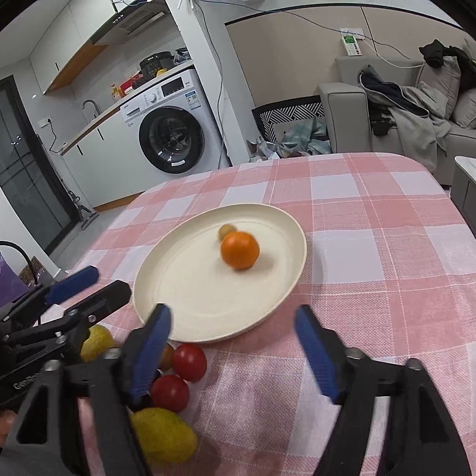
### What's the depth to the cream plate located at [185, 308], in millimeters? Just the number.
224

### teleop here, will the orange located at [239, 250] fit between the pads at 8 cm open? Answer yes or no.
Yes

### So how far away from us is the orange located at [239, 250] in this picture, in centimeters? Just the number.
22.3

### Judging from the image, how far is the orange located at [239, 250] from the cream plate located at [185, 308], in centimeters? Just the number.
8.2

